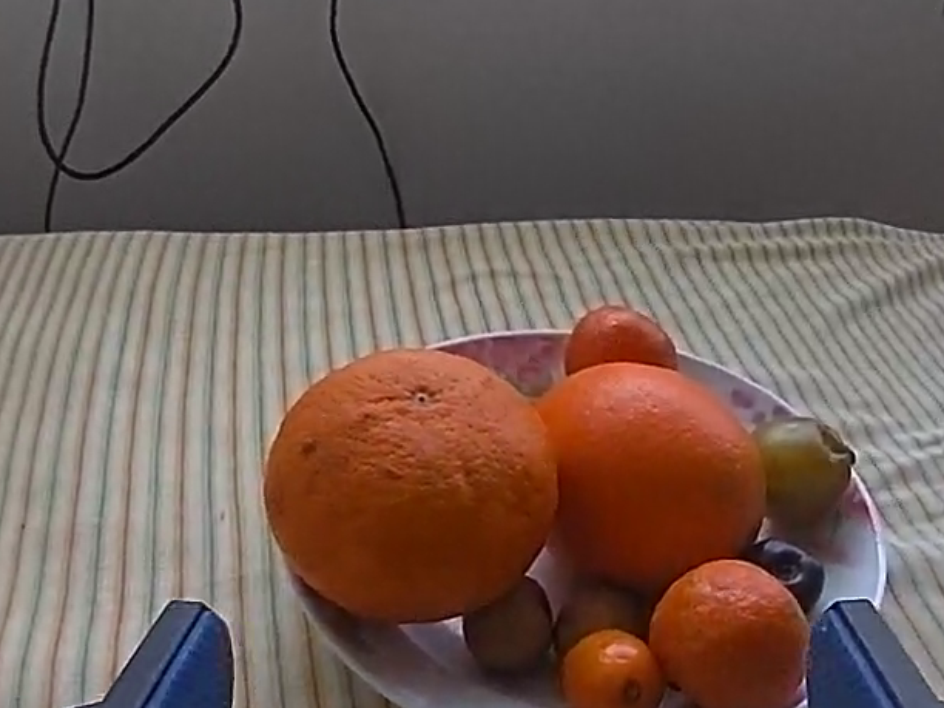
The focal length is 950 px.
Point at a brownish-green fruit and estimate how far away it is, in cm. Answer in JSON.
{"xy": [809, 469], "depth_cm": 27.0}
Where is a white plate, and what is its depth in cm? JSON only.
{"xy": [423, 671], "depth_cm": 23.0}
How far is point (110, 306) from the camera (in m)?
0.379
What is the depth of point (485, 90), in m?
0.578
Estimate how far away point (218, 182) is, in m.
0.568
